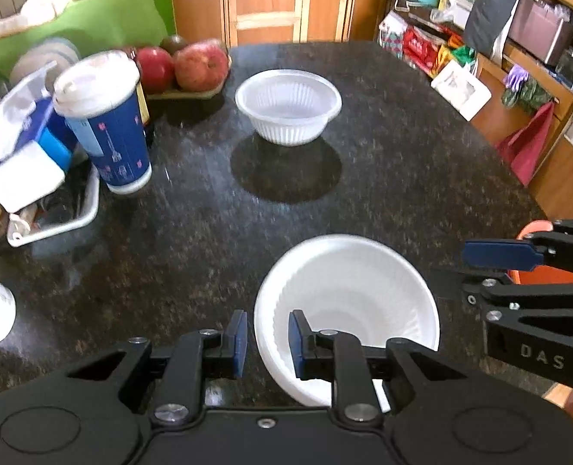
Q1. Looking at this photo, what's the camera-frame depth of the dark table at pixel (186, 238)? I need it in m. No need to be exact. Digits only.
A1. 0.31

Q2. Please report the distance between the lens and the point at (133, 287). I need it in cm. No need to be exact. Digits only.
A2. 28

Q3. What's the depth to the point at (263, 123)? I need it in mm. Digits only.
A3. 350

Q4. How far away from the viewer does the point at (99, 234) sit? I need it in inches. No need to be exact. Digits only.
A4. 12

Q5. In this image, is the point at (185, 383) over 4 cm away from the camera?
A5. yes

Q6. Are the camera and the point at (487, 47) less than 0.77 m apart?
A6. no

